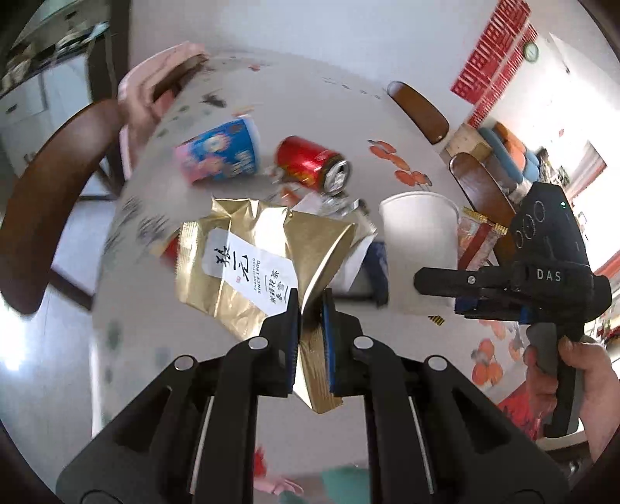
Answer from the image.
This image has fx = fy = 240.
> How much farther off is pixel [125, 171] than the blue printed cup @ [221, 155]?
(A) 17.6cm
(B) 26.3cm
A
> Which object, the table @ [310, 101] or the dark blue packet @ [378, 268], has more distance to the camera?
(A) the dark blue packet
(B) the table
B
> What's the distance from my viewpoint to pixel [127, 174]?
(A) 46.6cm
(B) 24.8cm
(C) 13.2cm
A
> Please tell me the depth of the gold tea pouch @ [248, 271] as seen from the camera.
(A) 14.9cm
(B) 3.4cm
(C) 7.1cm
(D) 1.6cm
A
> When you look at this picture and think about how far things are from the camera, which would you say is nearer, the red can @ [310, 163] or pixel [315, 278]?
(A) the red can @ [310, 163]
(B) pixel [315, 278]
B
